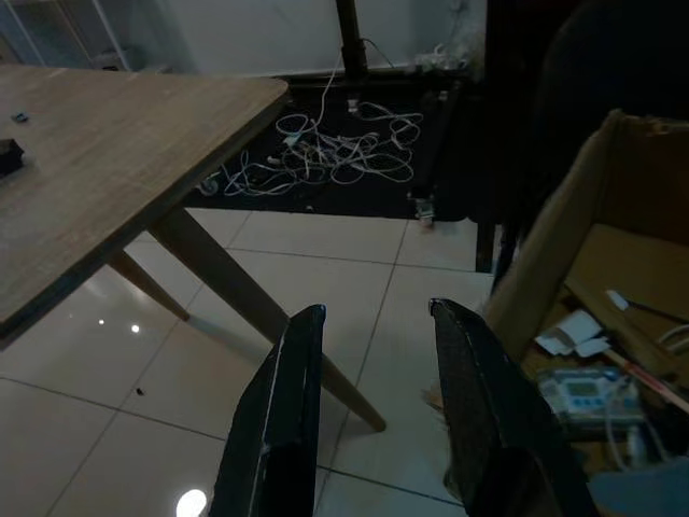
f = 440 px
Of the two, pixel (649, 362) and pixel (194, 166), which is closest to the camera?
Pixel (194, 166) is closest.
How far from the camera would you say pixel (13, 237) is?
14.2 inches from the camera.
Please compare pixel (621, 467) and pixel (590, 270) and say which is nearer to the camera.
pixel (621, 467)
